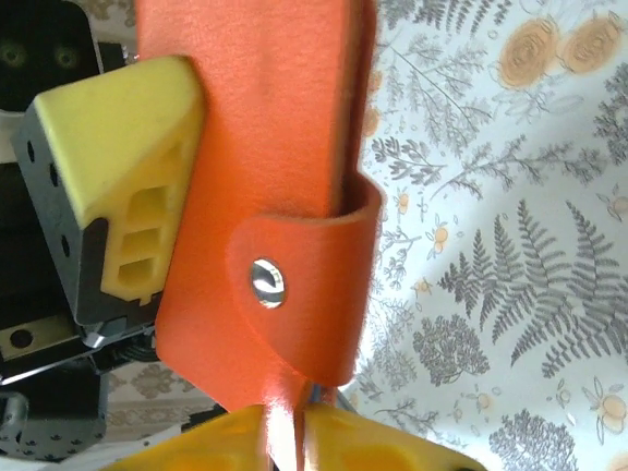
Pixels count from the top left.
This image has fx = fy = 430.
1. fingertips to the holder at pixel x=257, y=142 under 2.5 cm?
No
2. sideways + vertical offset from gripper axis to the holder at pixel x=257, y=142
Left by 0.6 cm; up by 5.8 cm
